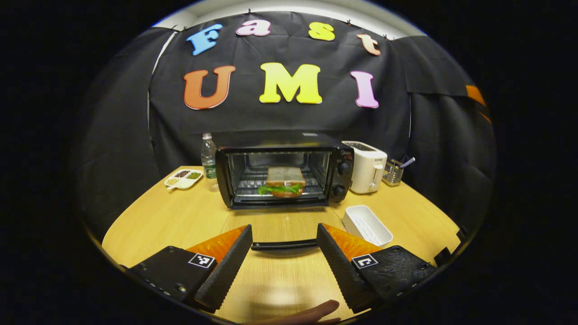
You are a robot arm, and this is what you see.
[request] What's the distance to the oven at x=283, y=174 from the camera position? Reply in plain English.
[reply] Roughly 39.9 cm.
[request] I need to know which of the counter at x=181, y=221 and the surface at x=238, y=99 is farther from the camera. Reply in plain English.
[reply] The surface at x=238, y=99 is farther.
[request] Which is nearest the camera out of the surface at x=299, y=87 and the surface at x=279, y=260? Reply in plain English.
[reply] The surface at x=279, y=260.
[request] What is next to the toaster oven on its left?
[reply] A clear plastic bottle is next to the toaster oven on its left.
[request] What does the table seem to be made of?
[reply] The table seems to be made of light-coloured wood.
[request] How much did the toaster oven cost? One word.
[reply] Unknown
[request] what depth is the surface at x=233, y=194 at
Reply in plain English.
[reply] I'd estimate 36.3 cm.
